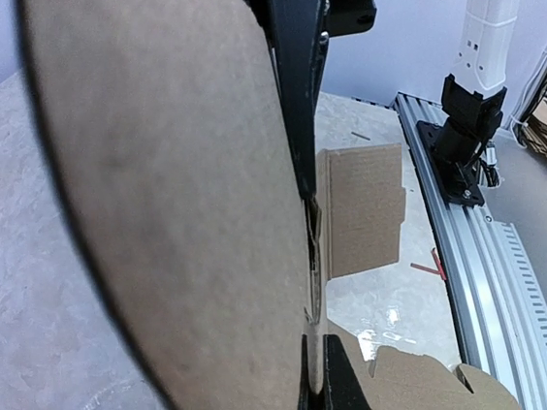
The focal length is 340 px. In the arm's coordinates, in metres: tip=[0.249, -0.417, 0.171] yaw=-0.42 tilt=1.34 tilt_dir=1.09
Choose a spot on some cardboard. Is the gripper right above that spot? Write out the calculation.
Cardboard: pixel (398, 381)
Going straight down, the gripper lands: below the picture
Gap right in the picture ≈ 0.106 m
Gap up in the picture ≈ 0.037 m
Picture right, in the arm's axes = (cos(yaw), sin(yaw)) = (cos(-0.42), sin(-0.42)) = (0.913, -0.408)
Picture up, in the arm's axes = (-sin(yaw), cos(yaw)) = (0.408, 0.913)
Move = gap right * picture right + gap up * picture up = 0.106 * (0.913, -0.408) + 0.037 * (0.408, 0.913) = (0.112, -0.009) m
Target = tip + move = (0.249, -0.417) + (0.112, -0.009) = (0.361, -0.426) m
Distance to move = sqrt(0.112^2 + (-0.009)^2) = 0.112 m
Lined up (within 0.02 m)? 0.112 >= 0.02, so no
